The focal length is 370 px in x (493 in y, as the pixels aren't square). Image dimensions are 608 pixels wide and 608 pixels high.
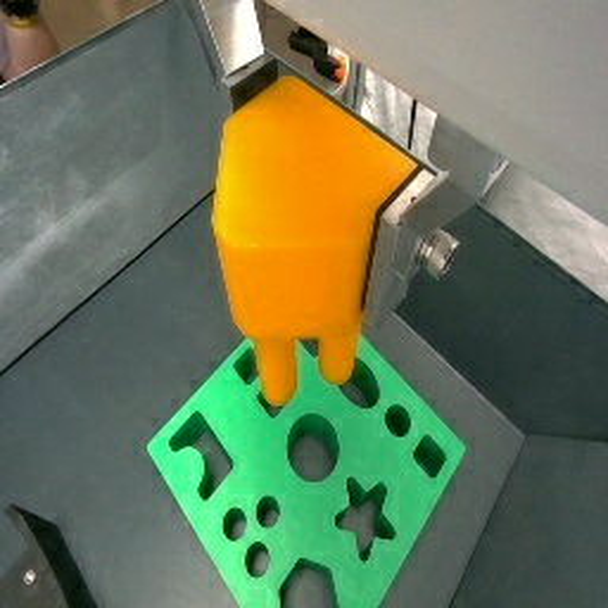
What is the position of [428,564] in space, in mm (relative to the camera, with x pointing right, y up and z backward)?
(133, -198, -372)

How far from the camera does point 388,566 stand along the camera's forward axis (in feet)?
1.073

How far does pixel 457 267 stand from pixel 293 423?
21.9cm

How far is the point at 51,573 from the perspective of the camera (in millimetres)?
314

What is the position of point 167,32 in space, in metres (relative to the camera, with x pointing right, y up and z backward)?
(-0.194, 0.305, -0.549)

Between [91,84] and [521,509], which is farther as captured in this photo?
[91,84]

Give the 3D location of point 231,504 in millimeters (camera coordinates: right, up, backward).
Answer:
(-61, -141, -347)

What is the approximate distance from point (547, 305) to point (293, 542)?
0.293m

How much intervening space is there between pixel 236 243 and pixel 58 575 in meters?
0.338

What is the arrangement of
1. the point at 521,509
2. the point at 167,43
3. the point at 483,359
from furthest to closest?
the point at 167,43
the point at 483,359
the point at 521,509

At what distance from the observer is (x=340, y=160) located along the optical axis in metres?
0.129

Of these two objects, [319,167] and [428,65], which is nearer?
[428,65]

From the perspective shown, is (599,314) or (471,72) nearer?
(471,72)

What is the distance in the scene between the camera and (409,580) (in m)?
0.366

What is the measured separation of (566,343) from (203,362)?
0.393 m

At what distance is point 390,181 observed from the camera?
0.125 meters

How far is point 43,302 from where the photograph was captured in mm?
469

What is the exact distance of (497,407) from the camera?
44.2 centimetres

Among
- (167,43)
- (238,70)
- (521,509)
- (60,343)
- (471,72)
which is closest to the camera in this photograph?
(471,72)

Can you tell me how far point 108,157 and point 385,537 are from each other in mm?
498

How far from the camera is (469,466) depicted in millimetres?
413

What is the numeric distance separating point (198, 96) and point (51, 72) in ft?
0.628

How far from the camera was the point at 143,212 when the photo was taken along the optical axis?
532 millimetres
